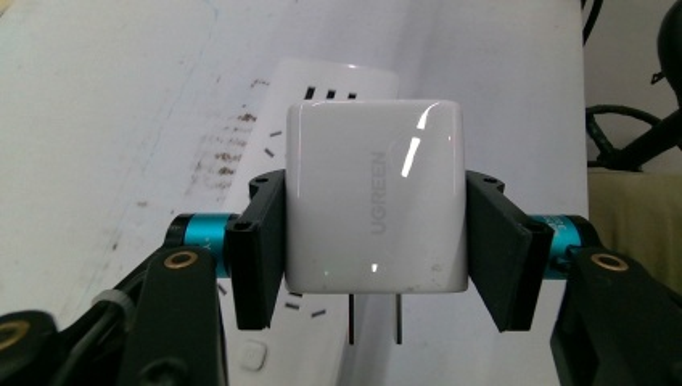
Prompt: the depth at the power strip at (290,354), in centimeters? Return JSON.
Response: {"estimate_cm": 17.1}

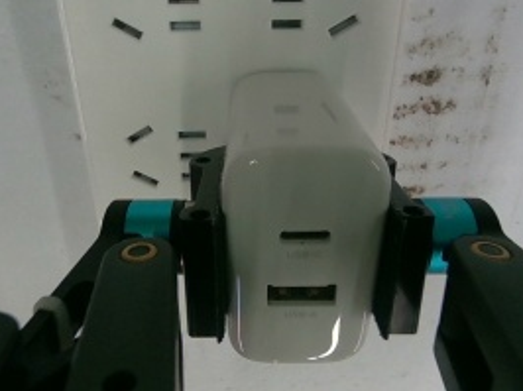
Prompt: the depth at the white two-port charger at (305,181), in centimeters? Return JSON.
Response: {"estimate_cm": 7.3}

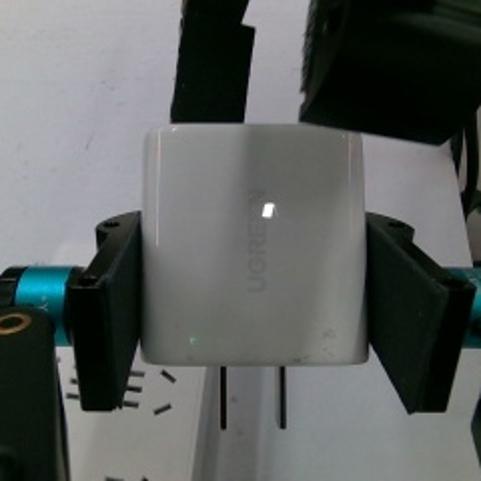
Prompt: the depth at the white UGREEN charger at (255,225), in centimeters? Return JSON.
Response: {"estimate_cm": 7.8}

